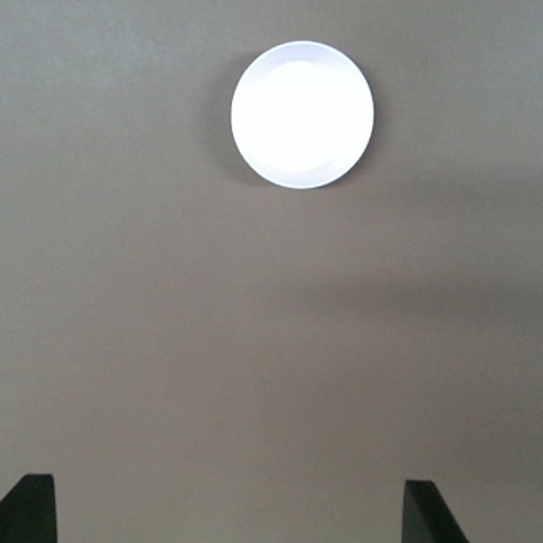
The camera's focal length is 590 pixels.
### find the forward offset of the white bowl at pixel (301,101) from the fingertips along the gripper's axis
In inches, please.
15.3 inches

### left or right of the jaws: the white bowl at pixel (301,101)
Right

